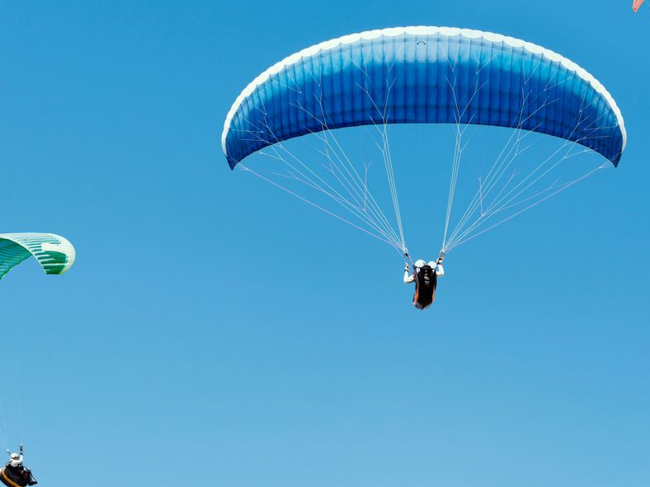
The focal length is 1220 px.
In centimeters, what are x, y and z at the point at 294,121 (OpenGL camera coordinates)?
(-72, 283, -2833)

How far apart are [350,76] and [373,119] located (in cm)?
129

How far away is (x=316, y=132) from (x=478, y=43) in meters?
4.22

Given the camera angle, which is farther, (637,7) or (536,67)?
(637,7)

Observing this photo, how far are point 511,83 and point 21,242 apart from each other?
37.6 ft

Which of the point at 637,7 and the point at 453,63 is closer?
the point at 453,63

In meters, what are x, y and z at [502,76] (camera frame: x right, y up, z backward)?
(3.92, 3.70, -27.23)

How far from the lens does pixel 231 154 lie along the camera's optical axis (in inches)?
1166

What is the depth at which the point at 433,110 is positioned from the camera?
91.4 feet

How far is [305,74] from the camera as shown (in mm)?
27463

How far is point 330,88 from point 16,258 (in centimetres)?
934

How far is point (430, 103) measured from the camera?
91.1 feet

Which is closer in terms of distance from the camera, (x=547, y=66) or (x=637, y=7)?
(x=547, y=66)

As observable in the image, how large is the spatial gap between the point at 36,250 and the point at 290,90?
266 inches

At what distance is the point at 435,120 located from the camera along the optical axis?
1099 inches

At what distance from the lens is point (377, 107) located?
1094 inches

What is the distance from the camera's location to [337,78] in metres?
27.4

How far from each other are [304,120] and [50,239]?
255 inches

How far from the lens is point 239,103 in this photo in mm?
28602

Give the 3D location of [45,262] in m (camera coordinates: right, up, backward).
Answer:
(-6.15, -0.42, -26.69)

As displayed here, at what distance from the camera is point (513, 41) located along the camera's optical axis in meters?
27.1
